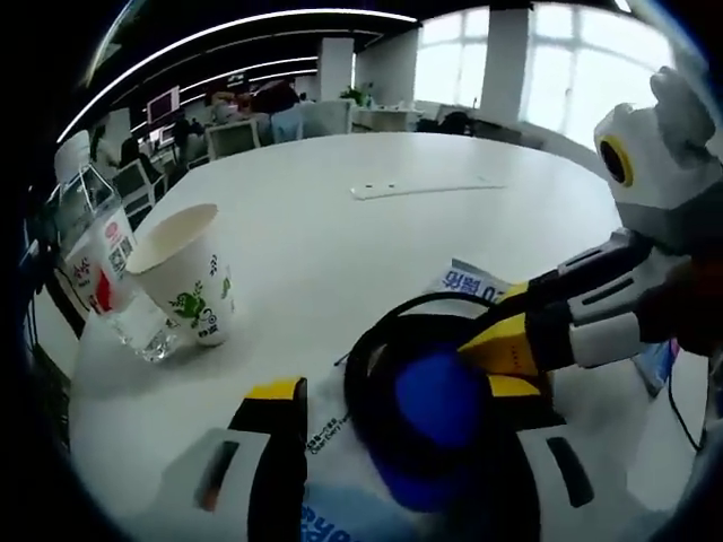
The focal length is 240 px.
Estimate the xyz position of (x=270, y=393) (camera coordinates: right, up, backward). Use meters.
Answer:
(-0.050, -0.050, -0.088)

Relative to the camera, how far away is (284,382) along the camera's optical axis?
0.316 ft

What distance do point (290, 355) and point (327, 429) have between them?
0.058 m

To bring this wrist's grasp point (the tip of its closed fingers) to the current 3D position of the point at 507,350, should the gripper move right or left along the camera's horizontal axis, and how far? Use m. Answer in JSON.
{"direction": "right", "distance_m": 0.063}

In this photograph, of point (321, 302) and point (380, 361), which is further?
point (321, 302)

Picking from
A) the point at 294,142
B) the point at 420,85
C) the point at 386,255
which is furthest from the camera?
the point at 420,85

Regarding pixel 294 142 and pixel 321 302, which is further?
pixel 294 142

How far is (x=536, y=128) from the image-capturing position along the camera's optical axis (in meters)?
1.818

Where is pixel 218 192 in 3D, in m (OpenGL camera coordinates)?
(-0.321, 0.166, -0.358)

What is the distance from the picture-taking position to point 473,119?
2.071m

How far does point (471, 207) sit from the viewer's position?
0.311 m

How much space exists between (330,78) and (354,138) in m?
5.008

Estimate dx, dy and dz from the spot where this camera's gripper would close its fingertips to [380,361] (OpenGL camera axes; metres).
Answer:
(0.000, 0.004, -0.003)

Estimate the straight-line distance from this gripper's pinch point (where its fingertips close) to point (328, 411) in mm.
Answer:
37

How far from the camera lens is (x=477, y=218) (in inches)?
11.30

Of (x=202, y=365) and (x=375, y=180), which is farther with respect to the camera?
(x=375, y=180)

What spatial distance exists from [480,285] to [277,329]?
151 mm

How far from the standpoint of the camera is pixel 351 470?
86 millimetres

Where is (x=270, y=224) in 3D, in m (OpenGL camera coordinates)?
(-0.138, 0.066, -0.260)

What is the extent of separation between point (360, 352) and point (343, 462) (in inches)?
2.45

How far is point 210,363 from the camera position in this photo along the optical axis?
5.01 inches

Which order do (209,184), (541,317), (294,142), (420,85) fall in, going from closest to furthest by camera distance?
(541,317) → (209,184) → (294,142) → (420,85)

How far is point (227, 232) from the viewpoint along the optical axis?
250mm

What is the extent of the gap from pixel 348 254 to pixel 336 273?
0.091 ft

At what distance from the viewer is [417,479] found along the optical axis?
0.080m

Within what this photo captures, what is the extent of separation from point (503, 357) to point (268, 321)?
155 mm

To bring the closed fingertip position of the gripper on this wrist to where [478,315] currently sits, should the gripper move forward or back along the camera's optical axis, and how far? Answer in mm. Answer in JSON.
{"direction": "forward", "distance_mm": 30}
